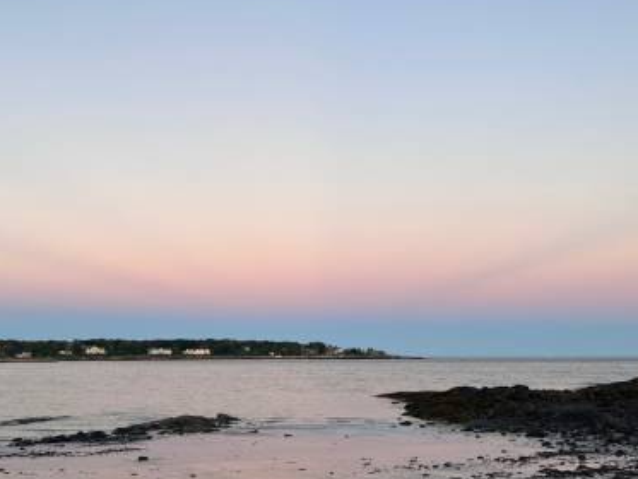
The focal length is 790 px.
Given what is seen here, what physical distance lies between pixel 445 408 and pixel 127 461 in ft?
92.8

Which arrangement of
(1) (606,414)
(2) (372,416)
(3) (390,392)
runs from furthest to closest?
1. (3) (390,392)
2. (2) (372,416)
3. (1) (606,414)

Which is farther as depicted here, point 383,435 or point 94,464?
point 383,435

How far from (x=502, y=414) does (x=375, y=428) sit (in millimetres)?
8312

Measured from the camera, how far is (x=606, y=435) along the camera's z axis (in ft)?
110

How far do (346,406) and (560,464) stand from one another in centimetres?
3336

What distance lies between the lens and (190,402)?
60309 millimetres

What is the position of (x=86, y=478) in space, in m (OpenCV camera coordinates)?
(-6.26, 6.45, 20.56)

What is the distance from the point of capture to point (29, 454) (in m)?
26.6

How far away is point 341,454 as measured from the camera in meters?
27.2

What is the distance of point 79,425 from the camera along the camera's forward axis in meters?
39.9

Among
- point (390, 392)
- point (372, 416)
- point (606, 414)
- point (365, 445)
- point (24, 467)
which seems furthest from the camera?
point (390, 392)

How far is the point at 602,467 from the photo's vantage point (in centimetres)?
2296

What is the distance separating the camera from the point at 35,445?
29705mm

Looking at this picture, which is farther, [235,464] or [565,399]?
[565,399]

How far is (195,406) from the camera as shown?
56.0 meters

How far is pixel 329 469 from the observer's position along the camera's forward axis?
22.9 metres

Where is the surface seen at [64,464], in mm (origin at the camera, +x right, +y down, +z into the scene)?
(-7892, 6993, 23627)

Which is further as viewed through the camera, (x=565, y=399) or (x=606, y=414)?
(x=565, y=399)

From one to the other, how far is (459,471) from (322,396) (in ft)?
160

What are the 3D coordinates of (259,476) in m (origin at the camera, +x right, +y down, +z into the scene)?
(-1.64, 6.51, 21.31)

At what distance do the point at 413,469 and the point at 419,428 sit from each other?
16.0 meters

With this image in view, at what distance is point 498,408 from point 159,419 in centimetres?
1924
